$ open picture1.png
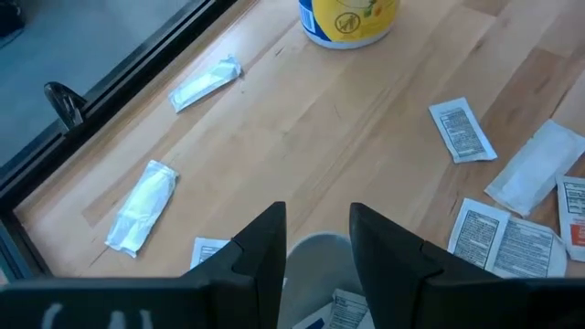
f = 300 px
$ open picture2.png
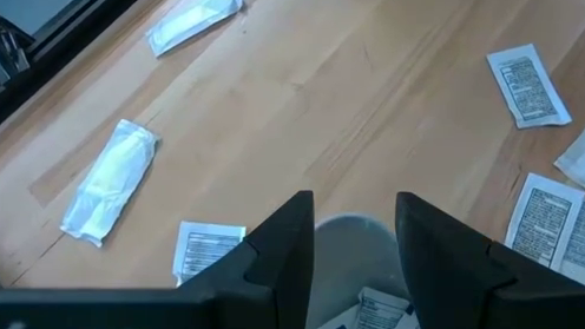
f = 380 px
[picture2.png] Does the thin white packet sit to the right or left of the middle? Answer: Left.
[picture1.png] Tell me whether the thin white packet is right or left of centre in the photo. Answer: Left.
